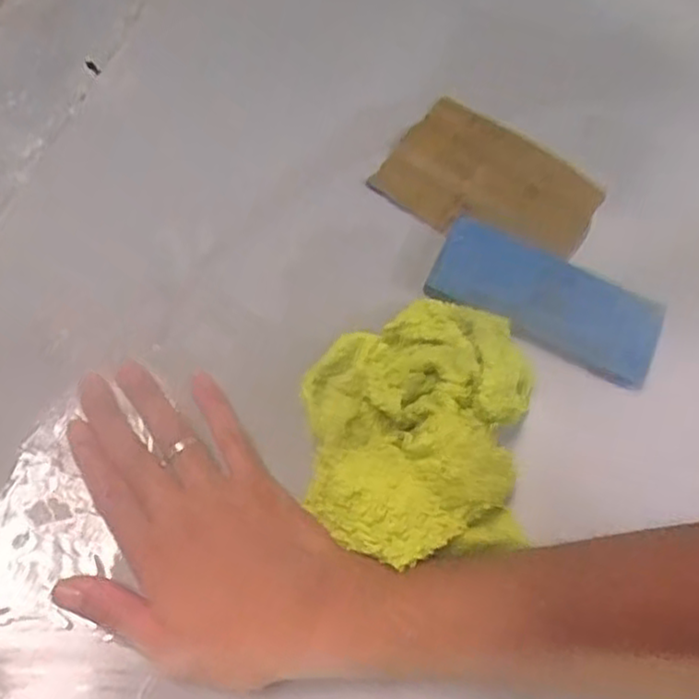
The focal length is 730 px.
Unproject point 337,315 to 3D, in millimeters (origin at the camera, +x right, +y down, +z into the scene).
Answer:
(-8, -21, 450)

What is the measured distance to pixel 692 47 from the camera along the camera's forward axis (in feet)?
2.15

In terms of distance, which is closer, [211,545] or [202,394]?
[211,545]

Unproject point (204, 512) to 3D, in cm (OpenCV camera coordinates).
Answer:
(-7.2, 8.1, 36.3)

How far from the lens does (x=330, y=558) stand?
0.36m

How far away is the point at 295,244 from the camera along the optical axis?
47.7 centimetres

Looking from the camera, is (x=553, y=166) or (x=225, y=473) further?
(x=553, y=166)

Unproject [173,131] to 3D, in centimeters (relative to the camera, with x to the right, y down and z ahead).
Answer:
(-11.5, -14.3, 48.0)

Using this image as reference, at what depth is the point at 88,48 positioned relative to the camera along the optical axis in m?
0.51

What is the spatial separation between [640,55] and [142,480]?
0.54 m

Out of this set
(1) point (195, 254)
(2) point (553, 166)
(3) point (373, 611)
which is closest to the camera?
(3) point (373, 611)

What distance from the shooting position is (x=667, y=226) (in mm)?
513

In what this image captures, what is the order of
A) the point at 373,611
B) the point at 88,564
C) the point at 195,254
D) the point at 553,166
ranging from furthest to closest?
the point at 553,166, the point at 195,254, the point at 88,564, the point at 373,611

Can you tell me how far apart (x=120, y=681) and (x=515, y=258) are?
0.32 meters

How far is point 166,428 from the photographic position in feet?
1.27

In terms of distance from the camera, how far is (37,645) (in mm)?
354

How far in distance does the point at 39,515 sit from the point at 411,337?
21.7 centimetres

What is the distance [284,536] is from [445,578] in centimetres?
8.4

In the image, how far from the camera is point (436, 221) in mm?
483

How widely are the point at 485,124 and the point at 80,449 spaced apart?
343mm

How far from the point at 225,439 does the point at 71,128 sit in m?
0.25

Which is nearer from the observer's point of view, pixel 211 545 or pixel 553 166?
pixel 211 545

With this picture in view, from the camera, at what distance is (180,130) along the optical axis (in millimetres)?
484
